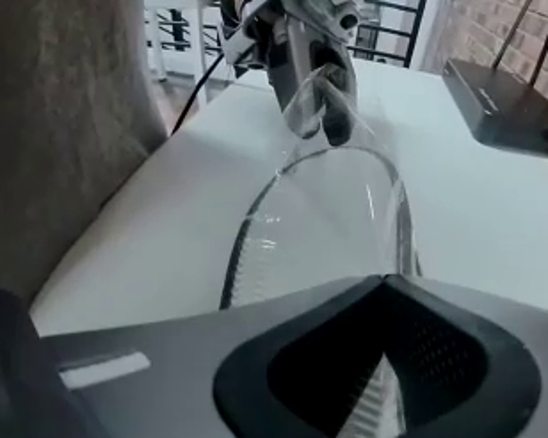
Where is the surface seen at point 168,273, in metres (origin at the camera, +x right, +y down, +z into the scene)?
(-0.074, 0.039, 0.204)

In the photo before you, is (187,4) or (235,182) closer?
(235,182)

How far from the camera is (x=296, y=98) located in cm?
19.1

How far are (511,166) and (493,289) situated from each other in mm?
185

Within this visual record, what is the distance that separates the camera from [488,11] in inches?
22.82

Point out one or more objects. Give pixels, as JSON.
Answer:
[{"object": "slipper", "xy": [319, 214]}]

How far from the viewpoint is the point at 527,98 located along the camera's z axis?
0.850 feet

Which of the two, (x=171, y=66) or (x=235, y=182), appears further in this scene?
(x=171, y=66)

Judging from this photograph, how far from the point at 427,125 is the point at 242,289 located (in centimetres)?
29.5

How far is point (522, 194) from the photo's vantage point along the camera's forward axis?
205mm

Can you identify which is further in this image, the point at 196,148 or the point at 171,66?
the point at 171,66

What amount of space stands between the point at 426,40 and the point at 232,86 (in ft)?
4.957

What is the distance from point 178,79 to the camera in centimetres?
217.2

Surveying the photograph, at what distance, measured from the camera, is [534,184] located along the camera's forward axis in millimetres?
210

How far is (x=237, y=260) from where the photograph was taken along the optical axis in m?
0.204

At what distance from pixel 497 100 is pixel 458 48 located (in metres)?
1.108

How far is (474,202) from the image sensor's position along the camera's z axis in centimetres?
21.0

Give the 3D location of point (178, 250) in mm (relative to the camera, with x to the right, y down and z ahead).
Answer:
(-70, 24, 215)
